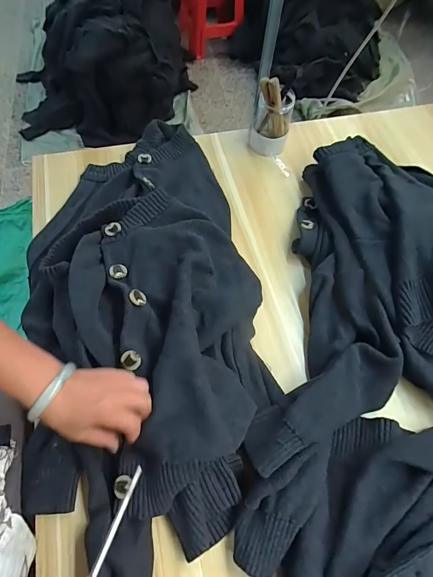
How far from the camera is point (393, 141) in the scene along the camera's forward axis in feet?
2.990

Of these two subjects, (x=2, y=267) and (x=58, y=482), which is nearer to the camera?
(x=58, y=482)

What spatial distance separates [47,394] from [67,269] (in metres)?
0.222

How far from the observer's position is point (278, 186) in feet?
2.363

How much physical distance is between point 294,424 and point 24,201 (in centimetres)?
151.6

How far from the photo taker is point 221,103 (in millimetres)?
1973

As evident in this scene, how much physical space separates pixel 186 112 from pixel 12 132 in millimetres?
943

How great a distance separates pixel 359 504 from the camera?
0.413 meters

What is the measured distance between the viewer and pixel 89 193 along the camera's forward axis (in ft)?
2.207

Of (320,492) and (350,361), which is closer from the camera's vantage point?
(320,492)

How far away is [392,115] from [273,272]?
57.8cm

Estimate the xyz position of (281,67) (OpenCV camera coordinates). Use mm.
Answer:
(366, -1248, 1874)

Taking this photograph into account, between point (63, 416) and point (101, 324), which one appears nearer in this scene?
point (63, 416)

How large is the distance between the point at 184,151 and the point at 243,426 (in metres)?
0.569

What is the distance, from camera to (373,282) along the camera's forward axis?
20.87 inches

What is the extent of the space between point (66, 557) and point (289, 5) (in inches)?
107.40

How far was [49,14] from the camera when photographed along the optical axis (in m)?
1.655

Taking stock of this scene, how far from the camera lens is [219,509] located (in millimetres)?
438

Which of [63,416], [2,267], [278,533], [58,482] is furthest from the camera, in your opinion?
[2,267]

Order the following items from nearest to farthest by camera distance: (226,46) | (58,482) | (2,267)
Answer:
(58,482)
(2,267)
(226,46)

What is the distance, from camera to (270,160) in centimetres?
75.2

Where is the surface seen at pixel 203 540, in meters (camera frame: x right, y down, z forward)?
(-0.016, 0.312, 0.410)

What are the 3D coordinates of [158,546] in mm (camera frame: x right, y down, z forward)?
(-74, 330, 425)
